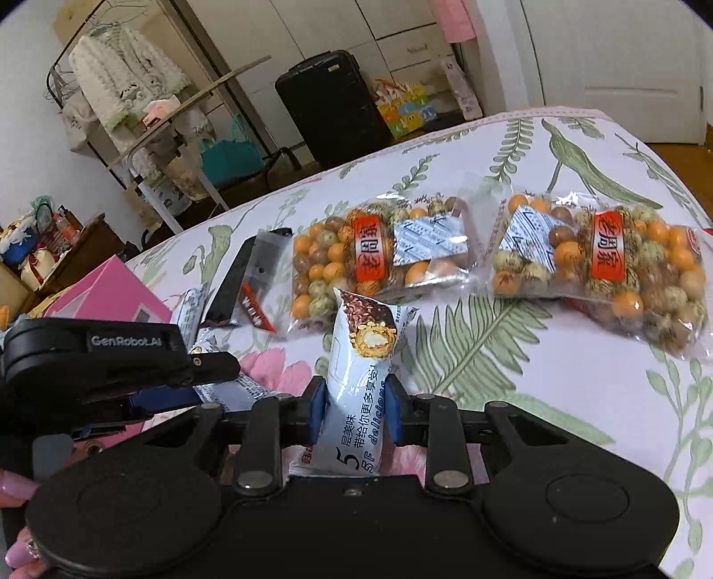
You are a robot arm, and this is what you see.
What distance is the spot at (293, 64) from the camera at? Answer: About 127 cm
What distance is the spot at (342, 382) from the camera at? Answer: About 13 cm
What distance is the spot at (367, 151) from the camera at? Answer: About 146 cm
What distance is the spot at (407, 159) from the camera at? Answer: About 34 cm
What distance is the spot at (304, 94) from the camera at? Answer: About 122 cm
